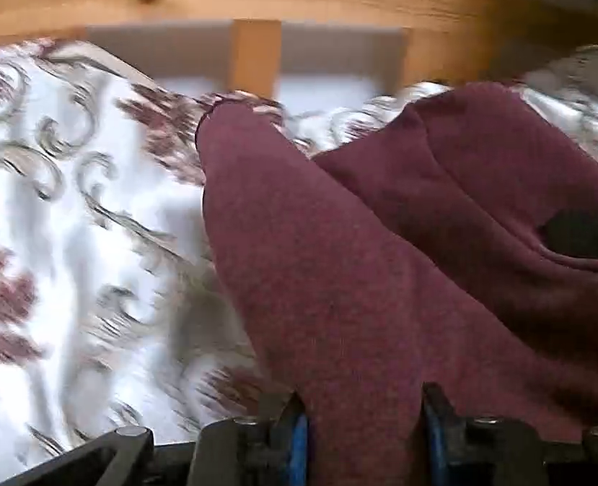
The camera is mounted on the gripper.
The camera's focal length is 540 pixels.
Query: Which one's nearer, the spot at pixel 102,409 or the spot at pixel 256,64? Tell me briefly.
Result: The spot at pixel 102,409, I think.
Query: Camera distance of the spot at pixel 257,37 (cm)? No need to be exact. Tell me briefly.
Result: Somewhere near 50 cm.
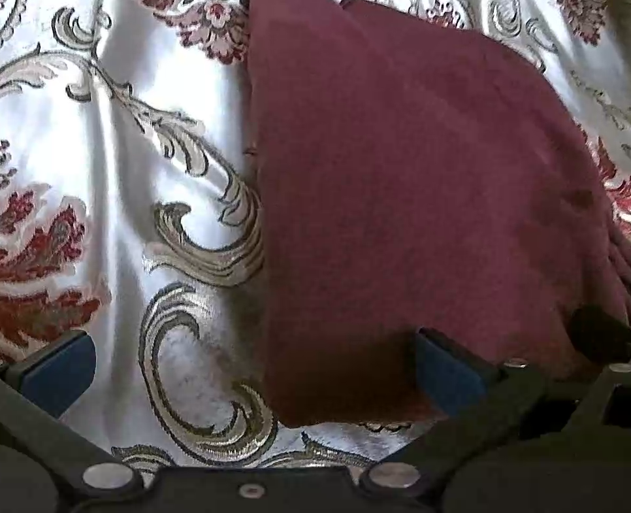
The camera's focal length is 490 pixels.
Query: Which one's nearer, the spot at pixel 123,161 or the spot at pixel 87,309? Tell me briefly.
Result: The spot at pixel 87,309, I think.
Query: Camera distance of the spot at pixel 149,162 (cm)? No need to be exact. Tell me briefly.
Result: Somewhere near 22 cm.
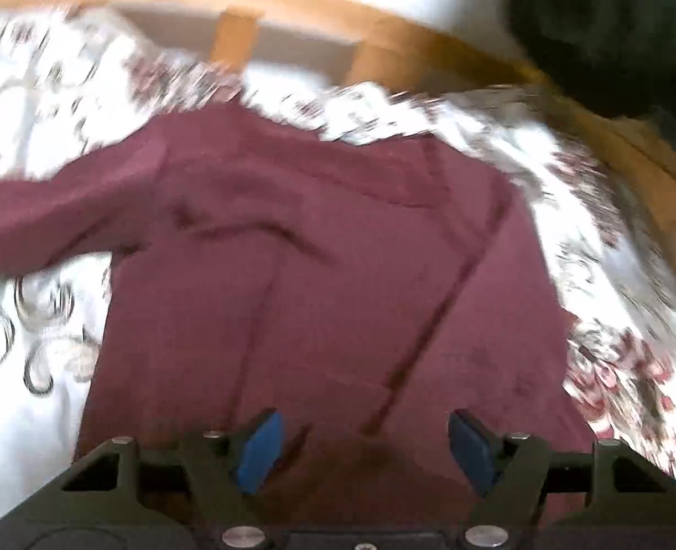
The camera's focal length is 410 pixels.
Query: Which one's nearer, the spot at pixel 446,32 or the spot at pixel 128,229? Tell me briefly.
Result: The spot at pixel 128,229, I think.
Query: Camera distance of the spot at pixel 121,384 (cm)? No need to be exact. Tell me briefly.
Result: Somewhere near 18 cm.
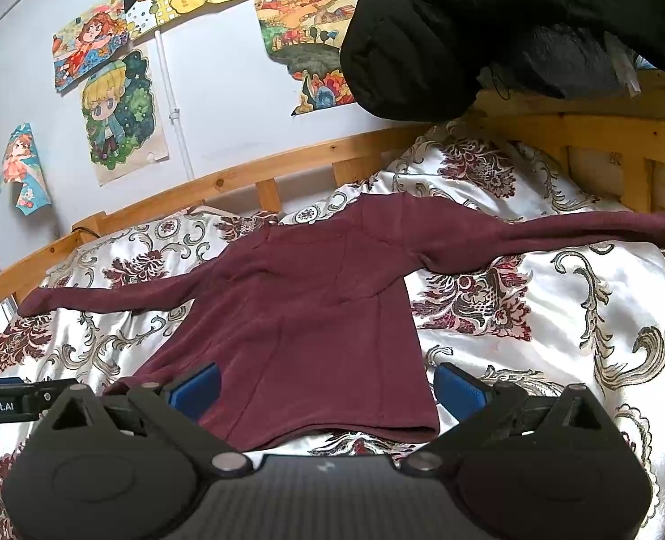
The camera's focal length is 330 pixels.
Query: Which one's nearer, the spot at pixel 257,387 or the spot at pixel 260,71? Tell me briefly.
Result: The spot at pixel 257,387, I think.
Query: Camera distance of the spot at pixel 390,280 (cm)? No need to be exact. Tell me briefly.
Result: Somewhere near 44 cm.
